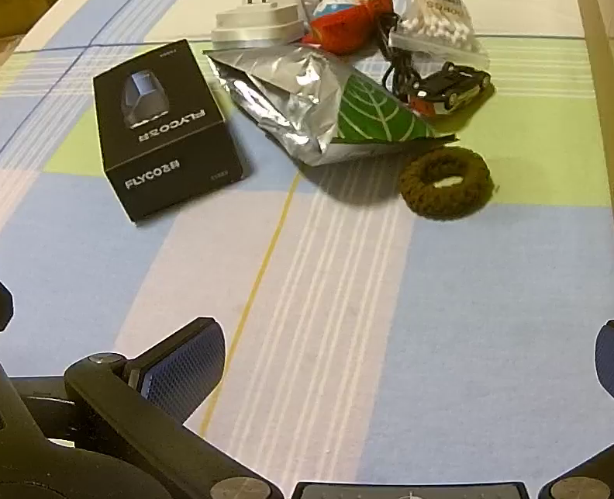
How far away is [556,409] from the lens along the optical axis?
0.233 meters

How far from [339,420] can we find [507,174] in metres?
0.171

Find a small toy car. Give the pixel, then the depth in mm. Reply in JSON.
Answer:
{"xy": [449, 89], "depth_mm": 350}

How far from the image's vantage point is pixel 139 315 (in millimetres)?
320

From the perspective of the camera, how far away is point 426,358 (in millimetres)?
266

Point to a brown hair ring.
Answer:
(446, 179)

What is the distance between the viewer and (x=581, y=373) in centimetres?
24.0

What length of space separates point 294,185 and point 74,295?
15.4cm

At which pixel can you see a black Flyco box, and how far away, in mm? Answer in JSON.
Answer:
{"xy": [166, 129], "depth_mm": 346}

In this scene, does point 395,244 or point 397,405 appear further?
point 395,244

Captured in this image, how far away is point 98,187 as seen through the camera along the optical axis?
40.1 cm

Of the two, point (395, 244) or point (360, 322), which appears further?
point (395, 244)

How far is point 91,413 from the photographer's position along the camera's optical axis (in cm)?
8.2

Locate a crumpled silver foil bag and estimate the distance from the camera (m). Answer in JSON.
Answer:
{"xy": [306, 98], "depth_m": 0.351}

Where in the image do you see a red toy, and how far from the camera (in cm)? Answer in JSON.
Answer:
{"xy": [344, 20], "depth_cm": 40.4}

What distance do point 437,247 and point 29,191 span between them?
1.027 ft

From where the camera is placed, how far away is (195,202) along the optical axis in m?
0.365

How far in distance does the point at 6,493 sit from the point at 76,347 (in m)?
0.279

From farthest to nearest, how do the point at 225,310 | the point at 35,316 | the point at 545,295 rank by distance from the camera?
the point at 35,316, the point at 225,310, the point at 545,295

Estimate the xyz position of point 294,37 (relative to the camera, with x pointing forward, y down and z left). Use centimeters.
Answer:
(43.5, -16.4, 1.3)

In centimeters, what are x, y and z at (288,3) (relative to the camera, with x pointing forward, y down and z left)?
(44.7, -19.9, 2.0)

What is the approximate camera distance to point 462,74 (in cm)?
36.6

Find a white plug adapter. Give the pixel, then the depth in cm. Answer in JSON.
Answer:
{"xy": [256, 20], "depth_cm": 42.3}
